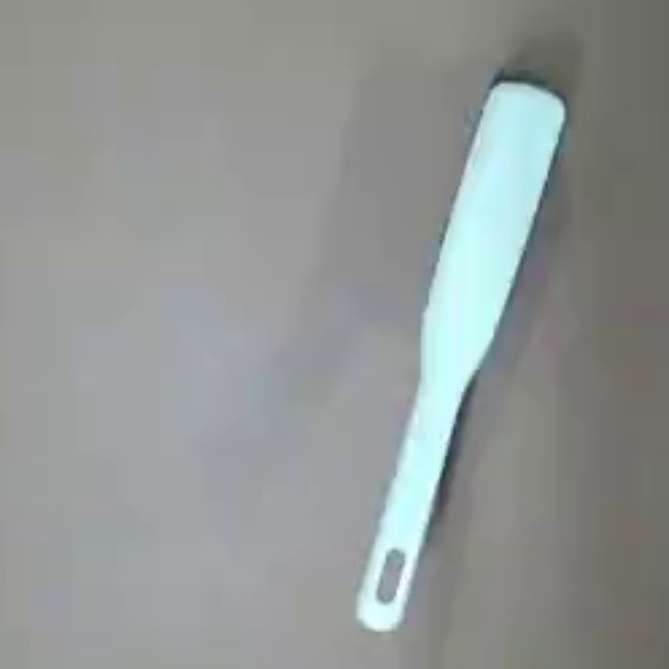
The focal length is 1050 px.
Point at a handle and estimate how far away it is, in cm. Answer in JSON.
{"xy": [384, 597], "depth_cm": 53.9}
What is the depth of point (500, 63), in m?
0.542
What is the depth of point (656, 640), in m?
0.607
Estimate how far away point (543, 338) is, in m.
0.571
